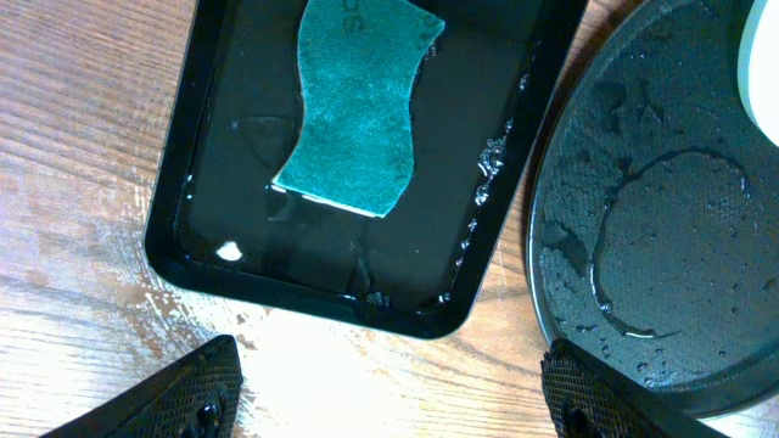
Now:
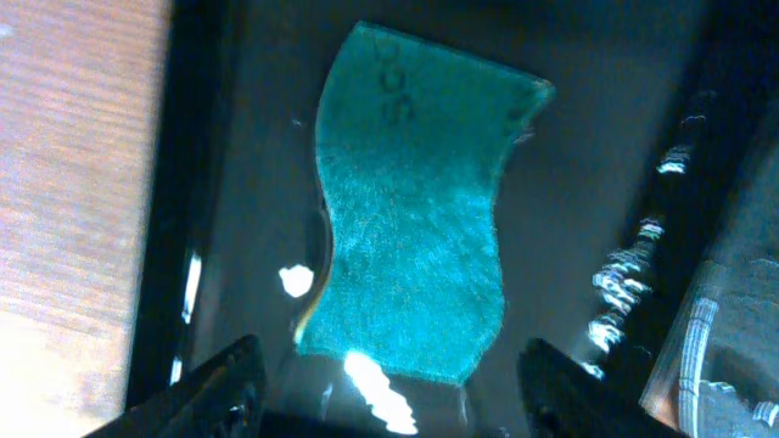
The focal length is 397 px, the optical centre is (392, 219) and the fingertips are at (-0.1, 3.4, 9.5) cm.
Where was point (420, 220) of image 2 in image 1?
[364, 99]
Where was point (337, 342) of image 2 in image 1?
[304, 179]
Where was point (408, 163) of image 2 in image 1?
[357, 59]
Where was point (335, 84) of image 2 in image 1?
[314, 2]
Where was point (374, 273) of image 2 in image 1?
[331, 133]
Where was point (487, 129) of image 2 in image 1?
[407, 43]
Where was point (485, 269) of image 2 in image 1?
[402, 138]
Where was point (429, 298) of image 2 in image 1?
[366, 153]
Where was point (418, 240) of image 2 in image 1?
[362, 113]
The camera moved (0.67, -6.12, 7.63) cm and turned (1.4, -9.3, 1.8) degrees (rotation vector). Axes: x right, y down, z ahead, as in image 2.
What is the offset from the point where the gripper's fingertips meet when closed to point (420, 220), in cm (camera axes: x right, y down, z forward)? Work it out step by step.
Same point in image 1: (364, 99)
Lens distortion: small
Without the rotation = (364, 99) rotated by (-1.4, 9.3, -1.8) degrees = (425, 109)
Shift in y = 109 − 220 = -111 px
Pixels from centre = 109 − 219 = -110 px
Depth = (focal length × move down − pixels from centre × move ahead) / shift = (397 × (-6.12) − (-110) × 7.63) / (-111) = (-2429.64 − (-839.3)) / (-111) = -1590.34 / (-111) = 14.3 cm
Right of the camera = (x − centre x) × depth / focal length = (420 − 392) × 14.3 / 397 = 1.0 cm
Down from the camera = (y − centre y) × depth / focal length = (220 − 219) × 14.3 / 397 = 0.0 cm
From the fingertips = (right, down, depth) − fingertips = (1.0, 0.0, 14.3) − (-0.1, 3.4, 9.5) = (1.1, -3.4, 4.8) cm
Between the fingers? no
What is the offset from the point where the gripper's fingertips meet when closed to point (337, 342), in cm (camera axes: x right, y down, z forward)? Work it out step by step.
Same point in image 1: (304, 179)
Lens distortion: small
Without the rotation = (304, 179) rotated by (-1.4, 9.3, -1.8) degrees = (369, 191)
Shift in y = 191 − 342 = -151 px
Pixels from centre = 191 − 219 = -28 px
Depth = (focal length × move down − pixels from centre × move ahead) / shift = (397 × (-6.12) − (-28) × 7.63) / (-151) = (-2429.64 − (-213.64)) / (-151) = -2216 / (-151) = 14.7 cm
Right of the camera = (x − centre x) × depth / focal length = (337 − 392) × 14.7 / 397 = -2.0 cm
Down from the camera = (y − centre y) × depth / focal length = (342 − 219) × 14.7 / 397 = 4.6 cm
From the fingertips = (right, down, depth) − fingertips = (-2.0, 4.6, 14.7) − (-0.1, 3.4, 9.5) = (-1.9, 1.2, 5.2) cm
Between the fingers? no
